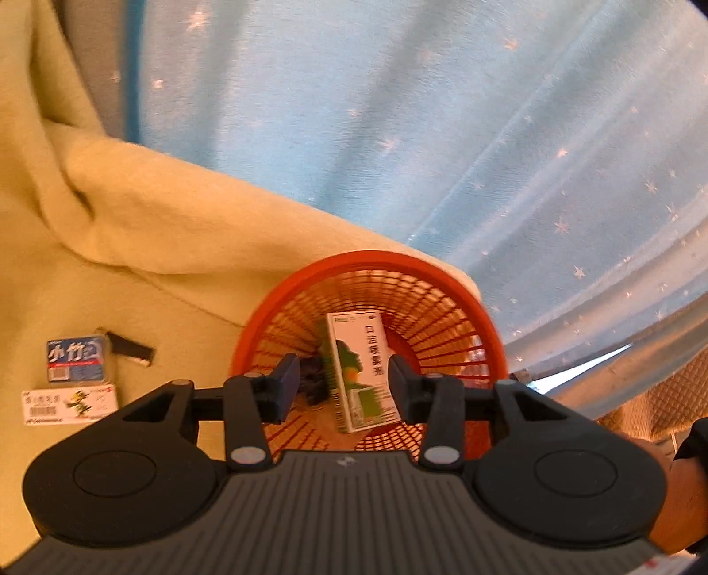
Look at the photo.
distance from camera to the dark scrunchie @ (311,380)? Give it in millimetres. 306
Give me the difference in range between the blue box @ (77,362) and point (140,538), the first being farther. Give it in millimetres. 215
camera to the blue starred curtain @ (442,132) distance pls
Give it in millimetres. 349
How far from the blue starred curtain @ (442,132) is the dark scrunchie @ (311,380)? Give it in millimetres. 301
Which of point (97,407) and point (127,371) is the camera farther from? point (127,371)
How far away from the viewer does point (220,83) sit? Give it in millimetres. 290
